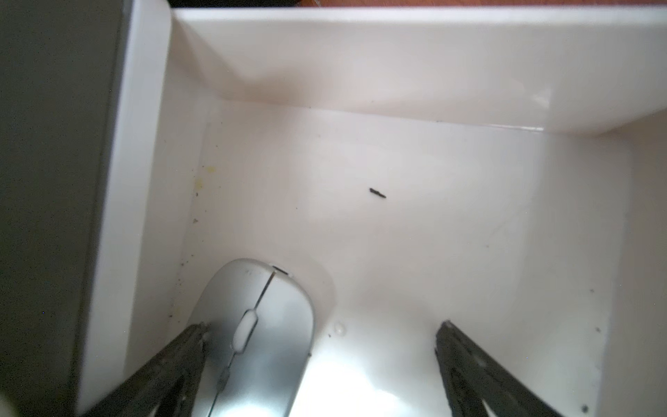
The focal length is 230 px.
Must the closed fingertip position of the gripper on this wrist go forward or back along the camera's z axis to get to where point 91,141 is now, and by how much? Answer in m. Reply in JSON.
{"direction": "back", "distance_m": 0.030}

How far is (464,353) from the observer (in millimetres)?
77

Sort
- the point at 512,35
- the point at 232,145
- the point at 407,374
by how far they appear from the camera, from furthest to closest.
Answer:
the point at 232,145 → the point at 407,374 → the point at 512,35

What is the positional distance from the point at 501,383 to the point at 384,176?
0.254 ft

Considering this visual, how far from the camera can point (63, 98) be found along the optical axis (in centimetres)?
6.3

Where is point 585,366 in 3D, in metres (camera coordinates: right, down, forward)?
(0.104, 0.060, 0.093)

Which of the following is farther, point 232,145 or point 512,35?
point 232,145

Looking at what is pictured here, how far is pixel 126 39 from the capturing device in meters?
0.07

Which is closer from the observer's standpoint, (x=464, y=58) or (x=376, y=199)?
(x=464, y=58)

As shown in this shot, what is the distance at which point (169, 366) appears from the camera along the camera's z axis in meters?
0.07

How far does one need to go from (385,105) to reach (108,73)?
0.319ft

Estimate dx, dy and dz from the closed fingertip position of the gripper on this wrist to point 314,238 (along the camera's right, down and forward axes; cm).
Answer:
(-0.5, -3.5, 2.3)

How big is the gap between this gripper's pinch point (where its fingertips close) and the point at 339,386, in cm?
3.7

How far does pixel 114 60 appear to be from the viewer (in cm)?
6.7

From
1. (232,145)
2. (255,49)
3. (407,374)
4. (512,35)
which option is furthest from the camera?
(232,145)

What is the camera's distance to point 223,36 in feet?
0.27

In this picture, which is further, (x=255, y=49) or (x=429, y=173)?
(x=429, y=173)

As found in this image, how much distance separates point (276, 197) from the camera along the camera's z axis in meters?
0.12

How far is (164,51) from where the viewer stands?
78 millimetres

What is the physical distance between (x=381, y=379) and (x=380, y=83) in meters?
0.12

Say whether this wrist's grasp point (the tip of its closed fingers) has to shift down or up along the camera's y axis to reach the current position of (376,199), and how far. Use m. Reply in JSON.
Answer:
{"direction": "up", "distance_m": 0.053}

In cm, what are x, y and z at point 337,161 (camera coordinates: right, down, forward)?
(0.7, -2.0, 11.6)

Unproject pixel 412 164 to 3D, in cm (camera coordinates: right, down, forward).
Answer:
(4.1, -1.8, 10.9)

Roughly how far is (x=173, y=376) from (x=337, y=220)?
0.08 m

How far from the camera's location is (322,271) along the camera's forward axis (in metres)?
0.12

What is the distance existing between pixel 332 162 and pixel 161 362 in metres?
0.10

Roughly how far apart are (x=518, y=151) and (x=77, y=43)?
6.16 inches
